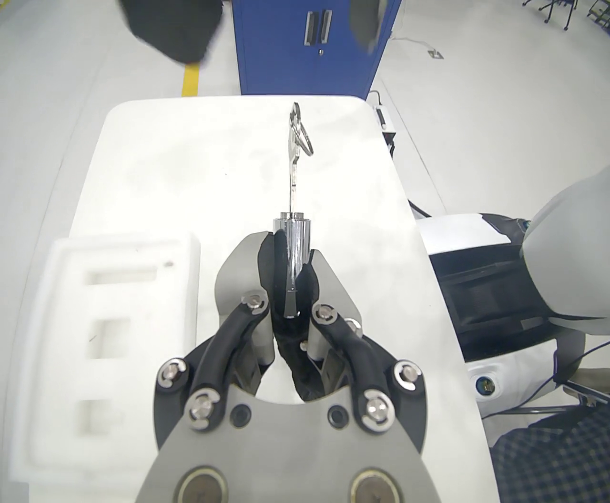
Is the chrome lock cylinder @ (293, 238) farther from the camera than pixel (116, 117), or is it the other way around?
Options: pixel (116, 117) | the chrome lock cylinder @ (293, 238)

pixel (116, 117)

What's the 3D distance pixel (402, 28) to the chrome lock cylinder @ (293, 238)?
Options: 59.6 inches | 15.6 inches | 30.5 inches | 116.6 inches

116.6 inches

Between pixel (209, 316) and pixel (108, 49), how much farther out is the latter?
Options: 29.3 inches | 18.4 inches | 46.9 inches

46.9 inches

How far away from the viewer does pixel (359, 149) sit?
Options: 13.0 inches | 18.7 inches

18.7 inches

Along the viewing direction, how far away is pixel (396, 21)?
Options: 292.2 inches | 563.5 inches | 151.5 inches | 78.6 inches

78.6 inches

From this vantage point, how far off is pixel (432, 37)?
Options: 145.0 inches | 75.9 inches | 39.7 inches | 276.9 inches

75.9 inches

